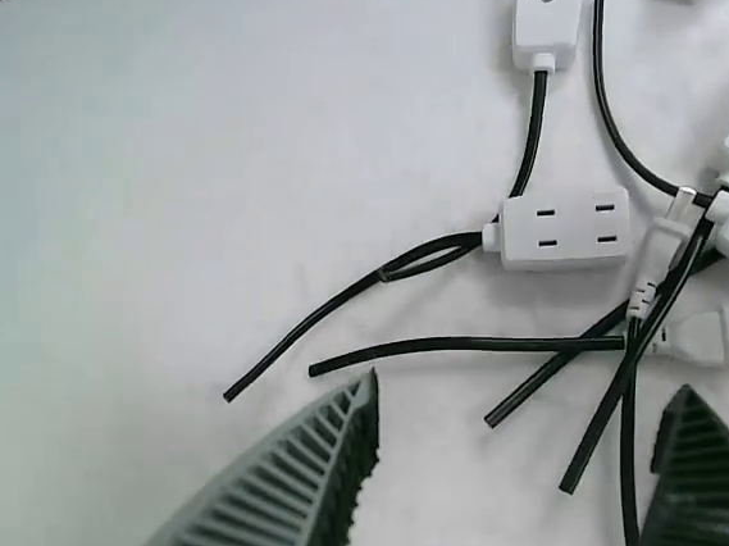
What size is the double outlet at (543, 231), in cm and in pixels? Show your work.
Real size ≈ 5.2 cm
Edges: (482, 237), (629, 224)
Apparent size = √((629 - 482)² + (237 - 224)²) = 148 px
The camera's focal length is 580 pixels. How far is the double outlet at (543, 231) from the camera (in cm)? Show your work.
Depth = focal length · real size / apparent size = 580 · 5.2 / 148 = 20.4 cm
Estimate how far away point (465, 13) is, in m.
0.261
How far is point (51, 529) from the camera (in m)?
0.242
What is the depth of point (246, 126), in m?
0.270
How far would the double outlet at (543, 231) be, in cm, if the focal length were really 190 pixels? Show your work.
Depth = focal length · real size / apparent size = 190 · 5.2 / 148 = 6.7 cm
